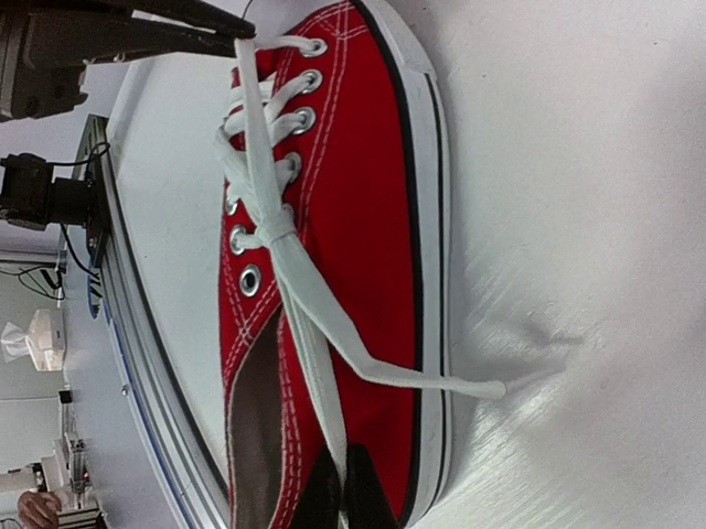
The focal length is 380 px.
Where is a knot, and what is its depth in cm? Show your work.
Position in the image: (276, 226)
Endpoints: (258, 238), (291, 218)
Size in the image = √((291 - 258)² + (238 - 218)²) = 39 px
True size ≈ 1.1 cm
Distance = focal length × true size / size in the image = 380 × 1.1 / 39 = 10.7 cm
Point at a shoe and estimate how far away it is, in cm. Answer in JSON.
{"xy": [332, 135], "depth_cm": 11.0}
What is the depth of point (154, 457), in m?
0.275
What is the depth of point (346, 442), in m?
0.091
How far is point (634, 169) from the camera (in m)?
0.088
